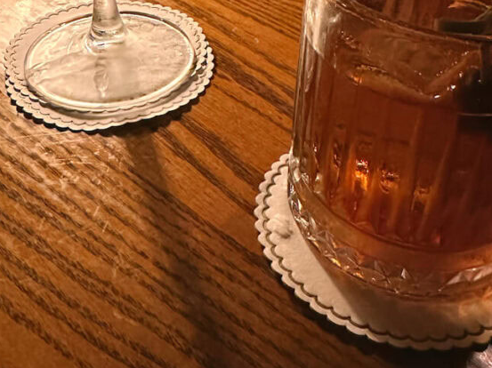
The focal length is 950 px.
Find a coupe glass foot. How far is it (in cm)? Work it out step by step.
Location: (108, 64)
Edge pixels: (25, 74), (194, 55)
Span in the image = √((194 − 25)² + (74 − 55)²) = 170 px
Actual span ≈ 7.4 cm
Distance = focal length × actual span / span in the image = 950 × 7.4 / 170 = 41.4 cm
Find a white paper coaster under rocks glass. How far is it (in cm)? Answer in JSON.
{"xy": [383, 304], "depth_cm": 30.3}
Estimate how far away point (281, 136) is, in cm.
37.2
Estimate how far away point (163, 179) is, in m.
0.35
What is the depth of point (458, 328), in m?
0.29
